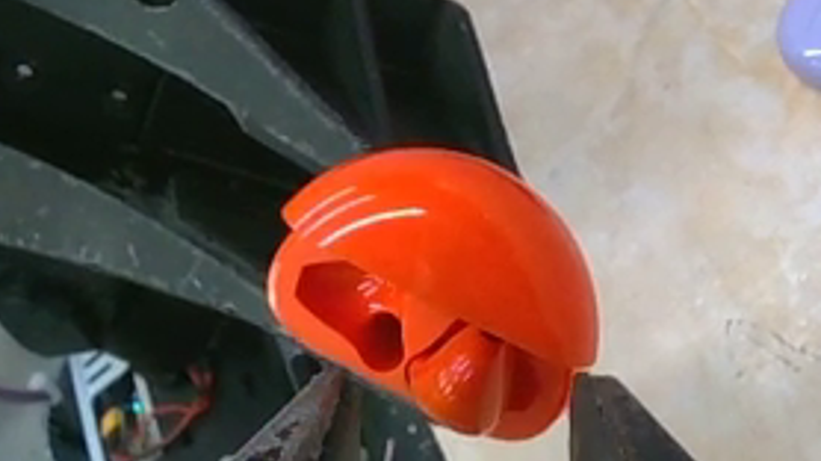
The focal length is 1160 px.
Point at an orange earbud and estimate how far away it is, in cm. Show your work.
Pixel: (423, 273)
Edge pixels: (295, 197), (589, 362)
Size in pixels = √((589 − 295)² + (362 − 197)²) = 337 px
Real size ≈ 4.6 cm
Distance from the camera = focal length × real size / size in pixels = 1160 × 4.6 / 337 = 15.8 cm
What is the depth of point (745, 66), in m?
0.479
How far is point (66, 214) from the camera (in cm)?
19.9
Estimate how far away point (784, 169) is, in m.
0.451
